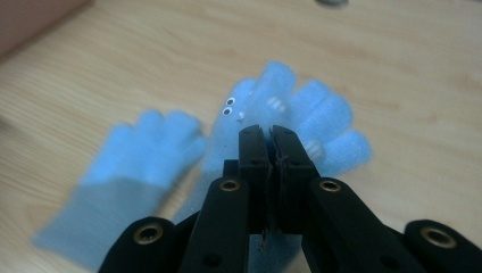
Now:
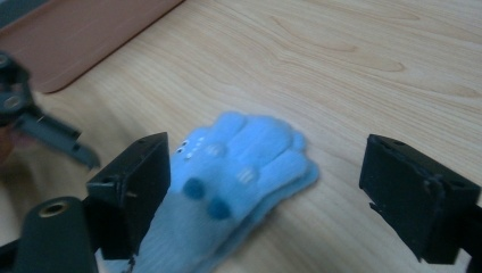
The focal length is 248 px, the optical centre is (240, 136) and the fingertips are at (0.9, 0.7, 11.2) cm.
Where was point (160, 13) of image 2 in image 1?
[46, 24]
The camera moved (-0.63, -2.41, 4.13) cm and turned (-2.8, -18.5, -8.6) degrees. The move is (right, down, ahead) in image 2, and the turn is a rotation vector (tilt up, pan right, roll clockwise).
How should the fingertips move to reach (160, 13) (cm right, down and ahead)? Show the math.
Match in image 1: (46, 24)
Lens distortion: small
Corrected for the turn = (46, 24) rotated by (2.8, 18.5, 8.6) degrees = (165, 10)
Shift in x = 165 - 160 = 5 px, too small to triangulate
Depth: about 29.9 cm
Right of the camera: about -9.7 cm
Down from the camera: about -15.0 cm
From the fingertips = (right, down, depth) - fingertips = (-9.7, -15.0, 29.9) - (0.9, 0.7, 11.2) = (-10.6, -15.7, 18.7) cm
Between the fingers? no
